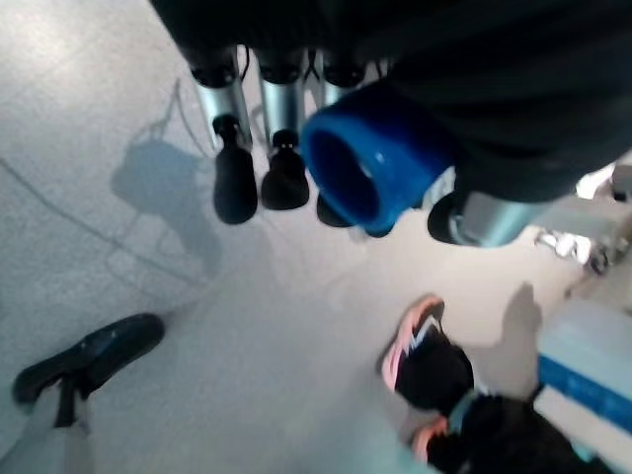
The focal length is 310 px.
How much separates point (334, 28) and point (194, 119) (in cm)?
47.9

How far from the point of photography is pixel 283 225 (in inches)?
23.57

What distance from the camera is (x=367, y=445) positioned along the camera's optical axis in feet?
3.125

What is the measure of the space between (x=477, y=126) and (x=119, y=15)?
526 mm

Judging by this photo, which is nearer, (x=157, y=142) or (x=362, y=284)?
(x=157, y=142)

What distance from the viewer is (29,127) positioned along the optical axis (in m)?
0.381

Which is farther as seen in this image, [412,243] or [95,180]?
[412,243]

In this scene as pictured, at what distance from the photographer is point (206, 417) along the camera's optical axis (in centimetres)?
62.4

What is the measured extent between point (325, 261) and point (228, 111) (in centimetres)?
56.1

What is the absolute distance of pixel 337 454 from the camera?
0.885 meters

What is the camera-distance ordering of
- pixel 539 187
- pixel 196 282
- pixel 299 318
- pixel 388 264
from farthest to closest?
pixel 388 264, pixel 299 318, pixel 196 282, pixel 539 187

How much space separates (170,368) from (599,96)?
643 millimetres

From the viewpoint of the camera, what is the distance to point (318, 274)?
669 mm

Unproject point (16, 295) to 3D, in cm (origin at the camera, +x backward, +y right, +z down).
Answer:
(-41.4, -41.1, 5.9)

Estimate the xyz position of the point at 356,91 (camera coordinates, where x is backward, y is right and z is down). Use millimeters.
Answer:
(-115, 14, -60)

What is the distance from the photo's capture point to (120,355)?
1.554 ft

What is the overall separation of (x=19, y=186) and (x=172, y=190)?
0.178m

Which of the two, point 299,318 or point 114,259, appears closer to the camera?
point 114,259

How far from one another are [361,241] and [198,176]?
1.227ft

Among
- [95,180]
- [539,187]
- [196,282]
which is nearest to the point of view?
[539,187]

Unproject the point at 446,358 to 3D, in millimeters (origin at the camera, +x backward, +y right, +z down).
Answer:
(-703, 289, 244)

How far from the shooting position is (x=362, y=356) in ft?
2.694

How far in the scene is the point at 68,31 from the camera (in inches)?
14.87
